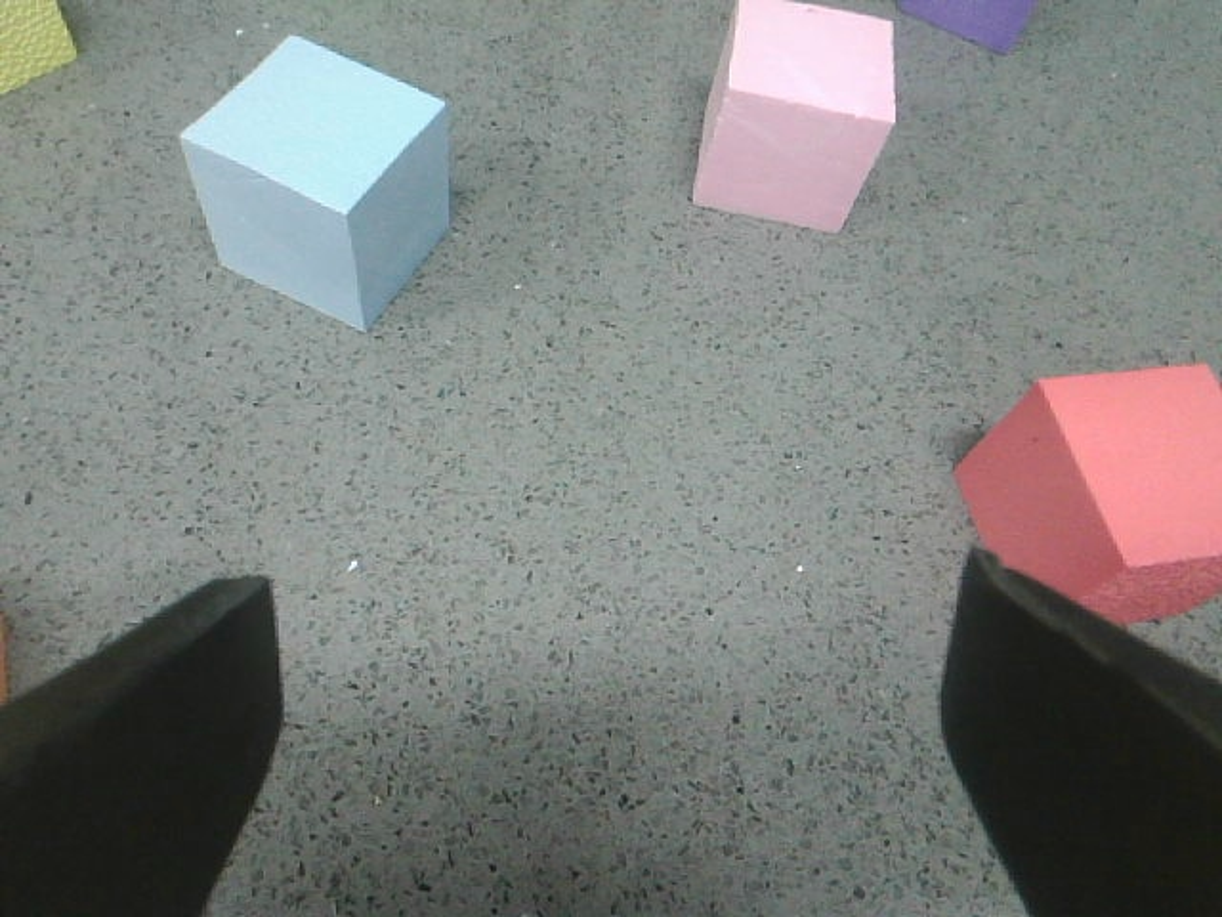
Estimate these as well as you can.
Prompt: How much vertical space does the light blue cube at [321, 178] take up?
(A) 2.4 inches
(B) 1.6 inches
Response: (A)

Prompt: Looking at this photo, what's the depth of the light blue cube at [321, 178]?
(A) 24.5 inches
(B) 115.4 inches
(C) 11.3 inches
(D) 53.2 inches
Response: (C)

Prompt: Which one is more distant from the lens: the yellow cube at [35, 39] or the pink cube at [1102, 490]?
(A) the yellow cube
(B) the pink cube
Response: (A)

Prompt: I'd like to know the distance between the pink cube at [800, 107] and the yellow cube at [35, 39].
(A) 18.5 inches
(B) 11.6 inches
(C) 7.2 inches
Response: (B)

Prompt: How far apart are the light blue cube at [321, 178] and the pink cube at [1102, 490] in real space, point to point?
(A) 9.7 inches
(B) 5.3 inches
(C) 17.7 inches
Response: (A)

